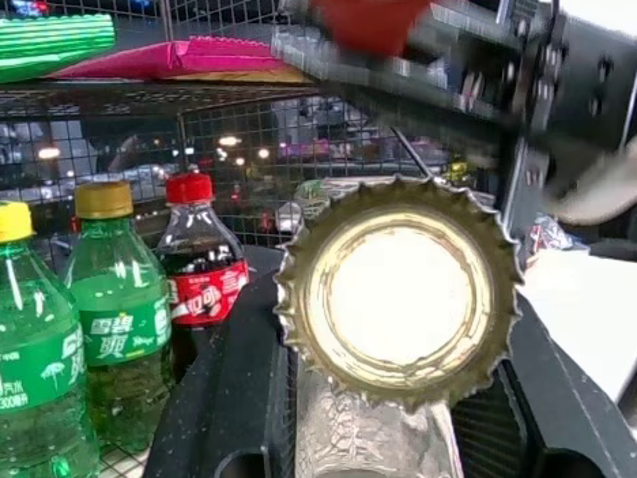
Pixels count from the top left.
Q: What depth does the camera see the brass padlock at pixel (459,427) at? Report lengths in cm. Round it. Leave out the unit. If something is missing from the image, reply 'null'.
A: null
Q: Roughly how far is the gold crown cap at pixel (398,293) from the point at (328,289) in the actual scene? Report lengths in cm. Round it. Leave out the unit. If something is missing from the image, reply 'null'.
A: 1
